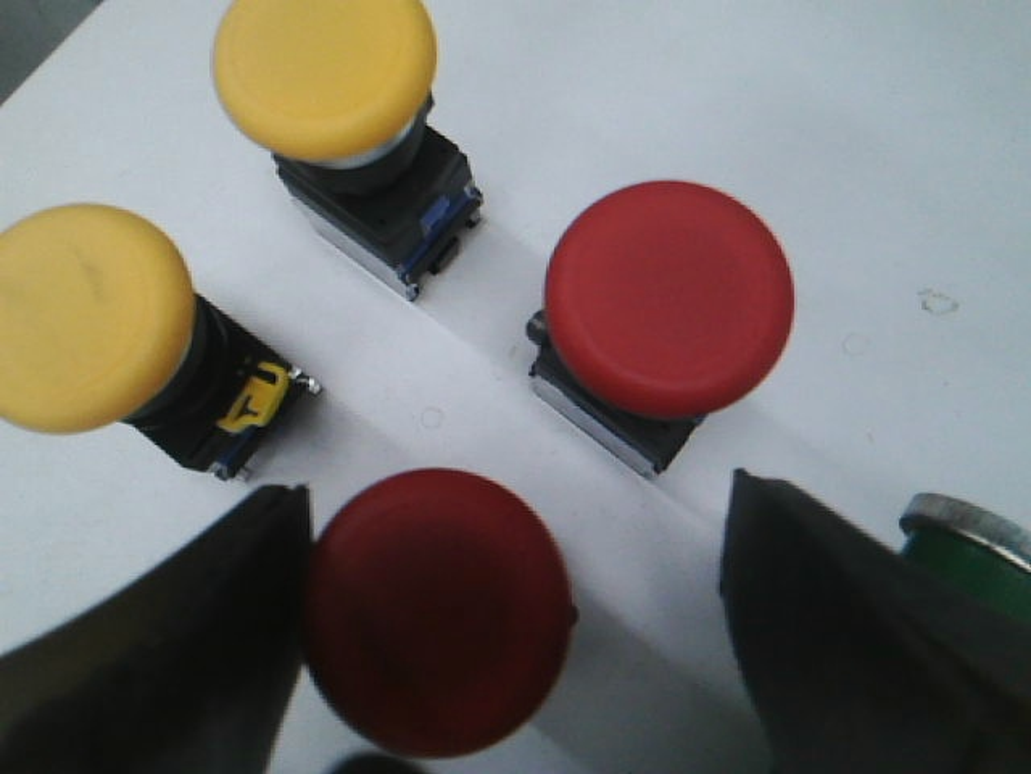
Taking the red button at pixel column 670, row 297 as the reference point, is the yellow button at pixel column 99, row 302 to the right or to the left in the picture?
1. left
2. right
1
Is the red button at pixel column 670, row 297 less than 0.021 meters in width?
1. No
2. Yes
1
